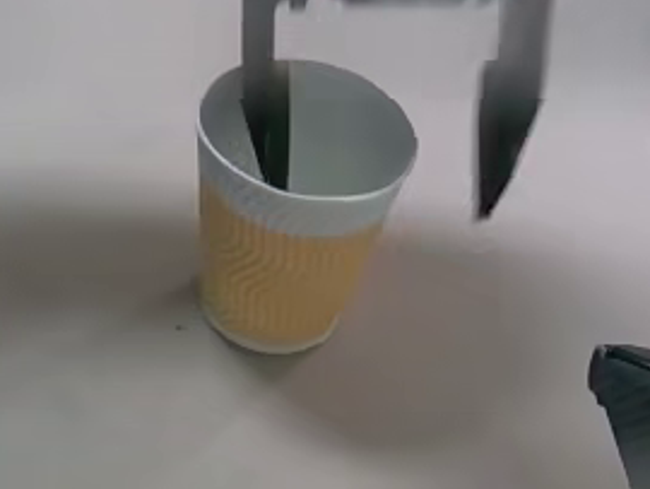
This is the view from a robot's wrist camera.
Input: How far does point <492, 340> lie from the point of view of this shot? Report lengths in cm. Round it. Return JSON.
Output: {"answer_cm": 38}
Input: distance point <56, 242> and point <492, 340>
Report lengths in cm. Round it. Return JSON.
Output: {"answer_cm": 17}
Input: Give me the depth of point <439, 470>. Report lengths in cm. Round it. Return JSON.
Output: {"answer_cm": 34}
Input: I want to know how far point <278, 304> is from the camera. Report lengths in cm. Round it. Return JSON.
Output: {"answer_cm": 33}
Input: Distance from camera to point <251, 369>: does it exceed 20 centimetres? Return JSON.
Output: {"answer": true}
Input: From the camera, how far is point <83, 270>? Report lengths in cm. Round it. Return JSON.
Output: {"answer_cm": 36}
